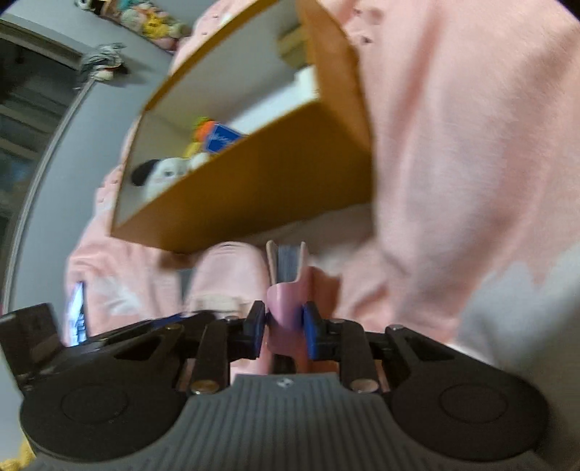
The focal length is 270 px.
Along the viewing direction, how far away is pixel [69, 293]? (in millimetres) That's 387 mm.
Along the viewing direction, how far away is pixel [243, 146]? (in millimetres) That's 159 mm.
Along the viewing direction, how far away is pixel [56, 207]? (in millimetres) That's 1010 mm.
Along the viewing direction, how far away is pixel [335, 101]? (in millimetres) That's 135 mm.
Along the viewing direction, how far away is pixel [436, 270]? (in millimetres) That's 115 mm.
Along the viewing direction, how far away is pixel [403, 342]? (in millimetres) That's 75 mm.
